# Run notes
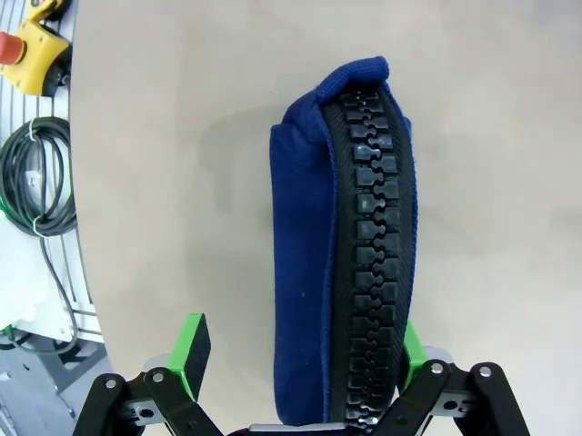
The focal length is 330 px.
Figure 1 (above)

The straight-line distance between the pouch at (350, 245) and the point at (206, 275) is 12.8 cm.
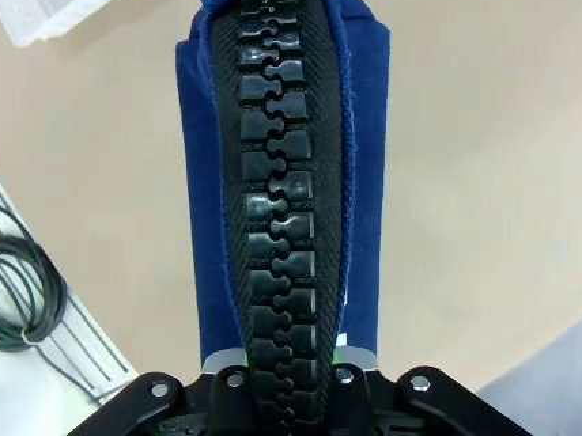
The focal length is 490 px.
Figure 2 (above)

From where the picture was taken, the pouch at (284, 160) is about 9.5 cm away.
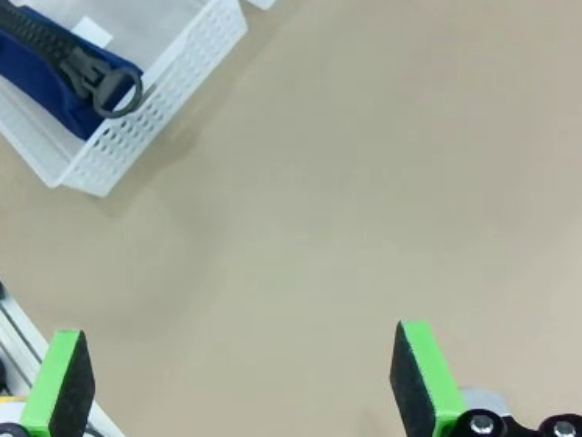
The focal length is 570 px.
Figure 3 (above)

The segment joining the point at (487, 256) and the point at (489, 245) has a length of 0.8 cm.
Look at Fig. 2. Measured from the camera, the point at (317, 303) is 10.0 cm away.
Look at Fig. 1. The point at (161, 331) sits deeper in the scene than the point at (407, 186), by 11.6 cm.
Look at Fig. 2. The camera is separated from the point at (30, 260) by 53.3 cm.
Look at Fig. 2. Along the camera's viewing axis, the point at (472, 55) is 39.5 cm out.
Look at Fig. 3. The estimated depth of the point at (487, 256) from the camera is 38.2 cm.
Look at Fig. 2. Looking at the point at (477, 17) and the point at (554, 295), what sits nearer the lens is the point at (477, 17).
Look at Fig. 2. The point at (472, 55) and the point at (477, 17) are 3.5 cm apart.
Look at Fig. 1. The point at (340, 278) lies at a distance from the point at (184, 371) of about 6.4 cm.
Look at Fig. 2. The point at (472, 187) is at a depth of 42.8 cm.
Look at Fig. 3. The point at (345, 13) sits 45.3 cm from the camera.
